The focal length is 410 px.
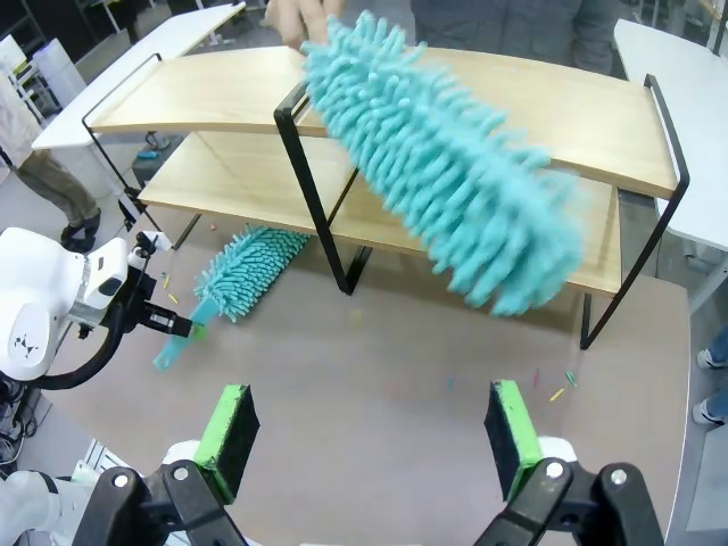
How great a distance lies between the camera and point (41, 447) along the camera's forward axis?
5.075ft

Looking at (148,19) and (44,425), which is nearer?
(44,425)

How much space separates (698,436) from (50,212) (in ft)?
13.442

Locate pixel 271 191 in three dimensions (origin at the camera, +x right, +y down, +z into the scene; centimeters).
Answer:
(-14.6, -14.0, 62.5)

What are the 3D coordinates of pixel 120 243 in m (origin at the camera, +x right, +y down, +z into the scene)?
(-0.308, -0.046, 0.454)

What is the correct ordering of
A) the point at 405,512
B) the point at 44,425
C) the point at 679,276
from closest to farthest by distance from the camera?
the point at 405,512 < the point at 679,276 < the point at 44,425

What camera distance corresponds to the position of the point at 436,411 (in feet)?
1.844

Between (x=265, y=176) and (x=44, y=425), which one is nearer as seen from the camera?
(x=265, y=176)

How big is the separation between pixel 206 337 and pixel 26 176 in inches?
71.28

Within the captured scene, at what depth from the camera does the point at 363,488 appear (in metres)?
0.519

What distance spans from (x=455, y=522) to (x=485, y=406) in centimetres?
17.0

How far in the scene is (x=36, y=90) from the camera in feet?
11.599

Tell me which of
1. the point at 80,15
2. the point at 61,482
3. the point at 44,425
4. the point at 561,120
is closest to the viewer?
the point at 561,120

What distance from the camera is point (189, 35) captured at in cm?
156.6

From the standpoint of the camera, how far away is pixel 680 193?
0.287 metres

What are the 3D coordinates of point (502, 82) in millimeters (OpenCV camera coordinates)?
(153, -220, 404)

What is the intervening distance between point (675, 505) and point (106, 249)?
173.7cm

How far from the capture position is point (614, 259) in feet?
1.510

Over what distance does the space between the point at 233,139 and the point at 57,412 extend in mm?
1900

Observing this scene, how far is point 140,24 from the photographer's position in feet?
12.141

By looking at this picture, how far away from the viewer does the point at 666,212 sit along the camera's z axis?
311 mm

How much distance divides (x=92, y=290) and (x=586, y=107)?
598 millimetres

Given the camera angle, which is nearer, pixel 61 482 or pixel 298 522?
pixel 298 522
